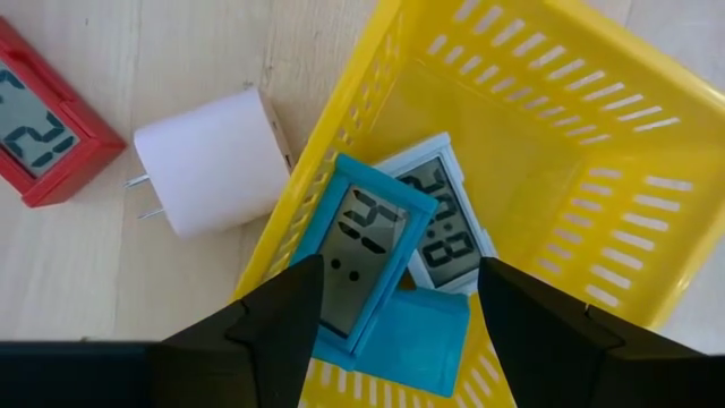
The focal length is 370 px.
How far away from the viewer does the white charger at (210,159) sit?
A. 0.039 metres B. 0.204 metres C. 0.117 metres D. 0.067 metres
C
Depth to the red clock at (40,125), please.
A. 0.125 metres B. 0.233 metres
A
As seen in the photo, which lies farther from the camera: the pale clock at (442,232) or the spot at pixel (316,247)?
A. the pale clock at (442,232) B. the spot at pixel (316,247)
A
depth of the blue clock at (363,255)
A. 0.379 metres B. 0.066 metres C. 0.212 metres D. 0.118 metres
D
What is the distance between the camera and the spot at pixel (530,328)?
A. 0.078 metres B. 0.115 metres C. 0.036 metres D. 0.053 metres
A
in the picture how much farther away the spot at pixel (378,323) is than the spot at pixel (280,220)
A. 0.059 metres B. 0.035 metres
B
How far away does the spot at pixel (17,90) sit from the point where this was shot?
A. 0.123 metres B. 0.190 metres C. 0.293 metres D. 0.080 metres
A
